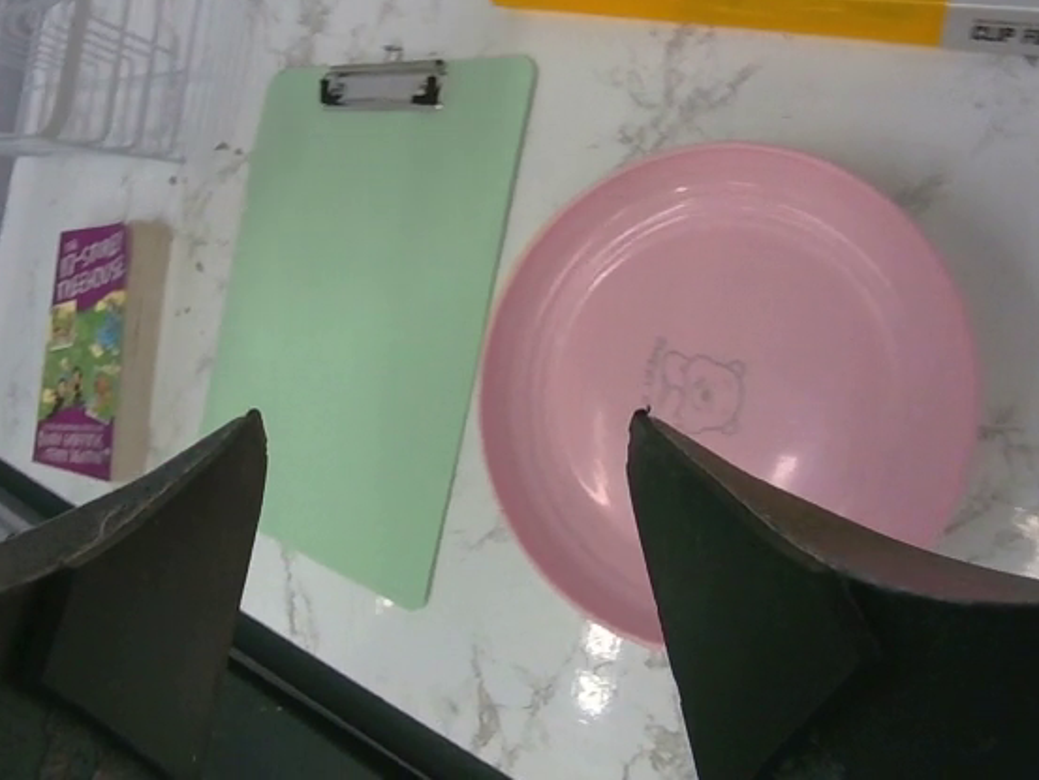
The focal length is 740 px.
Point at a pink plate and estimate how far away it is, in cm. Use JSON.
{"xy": [735, 290], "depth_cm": 31.4}
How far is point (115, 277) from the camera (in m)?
0.561
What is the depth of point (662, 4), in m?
0.346
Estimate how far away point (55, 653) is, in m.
0.070
